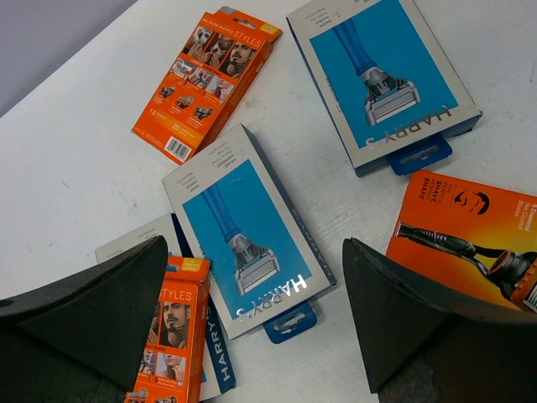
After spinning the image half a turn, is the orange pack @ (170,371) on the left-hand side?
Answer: no
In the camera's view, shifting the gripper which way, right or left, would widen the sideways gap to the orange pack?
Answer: right
